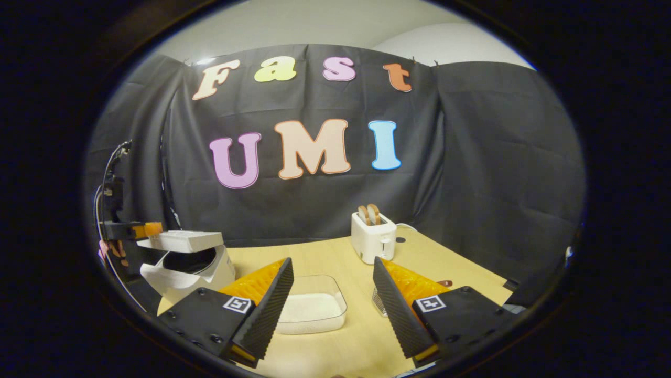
Depth of the spot at 297,219 from the viewer?
1. 2549 mm
2. 843 mm
3. 1219 mm
4. 1763 mm
2
Checking: how far is the spot at 446,213 from my camera right now?
1. 1873 mm
2. 920 mm
3. 1313 mm
4. 645 mm
2
From this vantage point, how far off is the spot at 194,183?
1. 1337 mm
2. 2890 mm
3. 6246 mm
4. 619 mm
4
depth of the spot at 464,212
1. 807 mm
2. 491 mm
1
The spot at 256,155 — depth?
1. 418 mm
2. 722 mm
3. 140 mm
4. 242 mm
2
